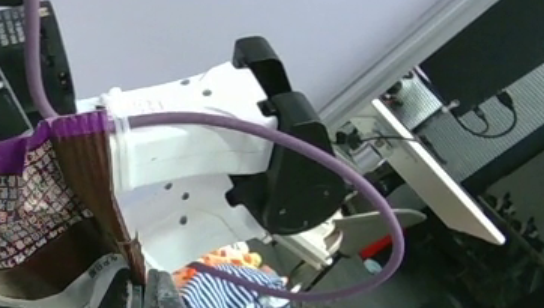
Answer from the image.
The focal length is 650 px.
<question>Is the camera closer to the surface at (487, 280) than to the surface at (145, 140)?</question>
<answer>no</answer>
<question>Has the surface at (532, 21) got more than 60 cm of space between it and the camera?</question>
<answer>yes</answer>
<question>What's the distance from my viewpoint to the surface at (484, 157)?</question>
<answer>about 520.2 cm</answer>
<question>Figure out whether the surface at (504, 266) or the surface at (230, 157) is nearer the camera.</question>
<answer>the surface at (230, 157)</answer>
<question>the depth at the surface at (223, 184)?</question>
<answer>about 44.9 cm</answer>
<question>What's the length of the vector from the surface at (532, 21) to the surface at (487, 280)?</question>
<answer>about 426.9 cm</answer>
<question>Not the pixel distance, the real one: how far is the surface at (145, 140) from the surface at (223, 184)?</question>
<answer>about 7.7 cm</answer>
